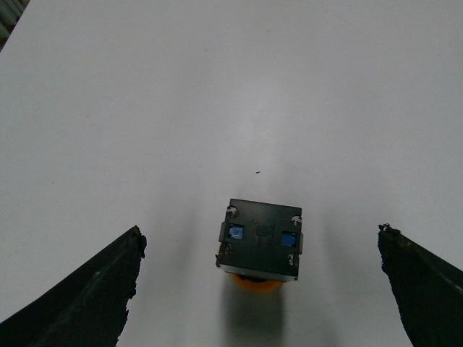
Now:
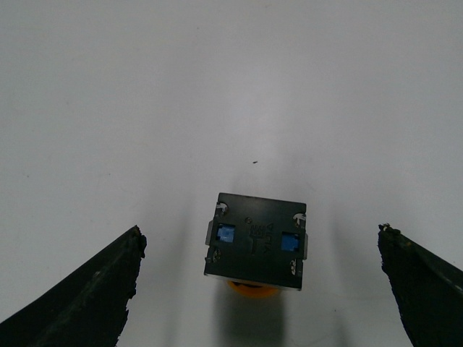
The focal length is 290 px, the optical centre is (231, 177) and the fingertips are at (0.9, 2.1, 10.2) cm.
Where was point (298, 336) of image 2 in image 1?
[295, 326]
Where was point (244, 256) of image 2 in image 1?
[251, 251]
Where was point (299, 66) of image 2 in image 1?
[297, 83]
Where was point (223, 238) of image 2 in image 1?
[234, 235]
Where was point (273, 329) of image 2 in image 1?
[273, 320]
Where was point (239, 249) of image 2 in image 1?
[247, 244]
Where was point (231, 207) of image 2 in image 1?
[240, 211]
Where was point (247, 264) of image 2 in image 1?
[254, 257]
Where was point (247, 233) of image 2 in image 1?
[253, 231]
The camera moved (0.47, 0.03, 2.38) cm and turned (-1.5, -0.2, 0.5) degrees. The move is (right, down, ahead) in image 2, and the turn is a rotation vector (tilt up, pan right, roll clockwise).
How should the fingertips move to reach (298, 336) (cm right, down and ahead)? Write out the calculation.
Match in image 1: (295, 326)
Lens distortion: small
With the camera's turn undone = (295, 326) rotated by (1.5, 0.2, -0.5) degrees = (296, 316)
Disparity in y = 316 − 336 = -20 px
Pixels from centre = 316 − 177 = 139 px
Depth = (focal length × move down − pixels from centre × move ahead) / disparity = (290 × 0.03 − 139 × 2.38) / (-20) = (8.7 − 330.82) / (-20) = -322.12 / (-20) = 16.1 cm
Right of the camera = (x − centre x) × depth / focal length = (298 − 231) × 16.1 / 290 = 3.7 cm
Down from the camera = (y − centre y) × depth / focal length = (336 − 177) × 16.1 / 290 = 8.8 cm
From the fingertips = (right, down, depth) − fingertips = (3.7, 8.8, 16.1) − (0.9, 2.1, 10.2) = (2.8, 6.7, 5.9) cm
Is that point where the fingertips would close? no
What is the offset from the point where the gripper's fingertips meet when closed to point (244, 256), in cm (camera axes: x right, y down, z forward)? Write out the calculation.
Match in image 1: (251, 251)
Lens distortion: small, but there's too little parallax to triangulate reliably
Depth by eye ≈ 10.1 cm
Right of the camera = (x − centre x) × depth / focal length = (244 − 231) × 10.1 / 290 = 0.5 cm
Down from the camera = (y − centre y) × depth / focal length = (256 − 177) × 10.1 / 290 = 2.8 cm
From the fingertips = (right, down, depth) − fingertips = (0.5, 2.8, 10.1) − (0.9, 2.1, 10.2) = (-0.4, 0.7, -0.1) cm
Is that point where the fingertips would close? yes
